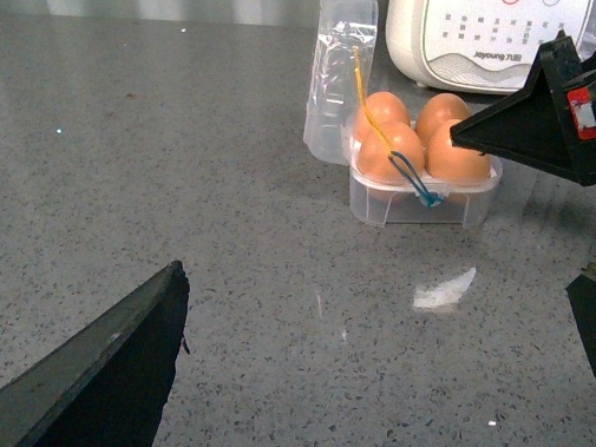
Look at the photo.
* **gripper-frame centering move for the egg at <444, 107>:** right: 2.7 inches, down: 2.2 inches
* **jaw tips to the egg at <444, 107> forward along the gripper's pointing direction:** 9.6 inches
